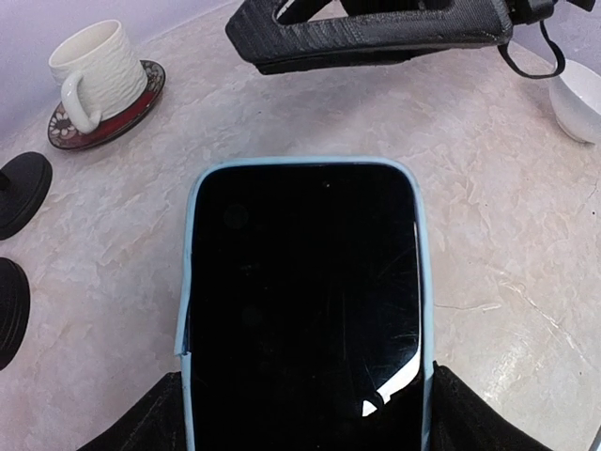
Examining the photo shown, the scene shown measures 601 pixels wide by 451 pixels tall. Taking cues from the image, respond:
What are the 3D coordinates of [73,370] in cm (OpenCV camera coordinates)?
(-16.8, 10.7, 18.9)

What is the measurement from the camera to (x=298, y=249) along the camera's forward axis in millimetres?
96

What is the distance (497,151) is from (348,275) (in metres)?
0.273

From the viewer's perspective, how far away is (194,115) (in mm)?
318

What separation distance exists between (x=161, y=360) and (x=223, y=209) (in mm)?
152

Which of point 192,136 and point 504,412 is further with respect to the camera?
point 192,136

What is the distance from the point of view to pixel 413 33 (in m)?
0.083

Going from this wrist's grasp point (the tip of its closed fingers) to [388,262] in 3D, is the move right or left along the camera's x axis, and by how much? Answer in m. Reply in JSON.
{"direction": "right", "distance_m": 0.024}

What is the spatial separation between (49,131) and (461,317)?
17.92 inches

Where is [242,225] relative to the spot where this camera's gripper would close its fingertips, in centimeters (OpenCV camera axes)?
(-1.9, -5.1, 0.4)

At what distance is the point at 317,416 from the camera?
82 mm

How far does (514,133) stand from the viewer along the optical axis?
0.295 meters

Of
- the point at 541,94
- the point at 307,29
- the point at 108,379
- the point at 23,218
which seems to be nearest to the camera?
the point at 307,29

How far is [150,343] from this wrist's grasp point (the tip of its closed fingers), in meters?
0.153

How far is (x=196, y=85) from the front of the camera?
34.7cm

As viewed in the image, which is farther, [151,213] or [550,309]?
[151,213]

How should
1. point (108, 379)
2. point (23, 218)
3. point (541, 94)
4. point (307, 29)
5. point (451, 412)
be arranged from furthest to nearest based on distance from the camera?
point (541, 94) > point (23, 218) > point (108, 379) > point (307, 29) > point (451, 412)

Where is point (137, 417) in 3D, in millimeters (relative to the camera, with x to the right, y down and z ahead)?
(-40, 47, 65)

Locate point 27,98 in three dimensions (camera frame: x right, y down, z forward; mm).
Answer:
(-401, -187, 343)

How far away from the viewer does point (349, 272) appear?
9.3 cm

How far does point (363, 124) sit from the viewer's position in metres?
0.301

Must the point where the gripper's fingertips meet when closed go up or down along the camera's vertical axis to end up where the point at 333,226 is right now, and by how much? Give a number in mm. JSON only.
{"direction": "up", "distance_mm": 50}

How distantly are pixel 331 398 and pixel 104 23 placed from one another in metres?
0.414

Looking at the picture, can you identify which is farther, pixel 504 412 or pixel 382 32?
pixel 504 412

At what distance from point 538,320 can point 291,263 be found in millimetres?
215

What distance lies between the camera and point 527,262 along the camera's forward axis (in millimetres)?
221

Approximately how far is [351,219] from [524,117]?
0.345 meters
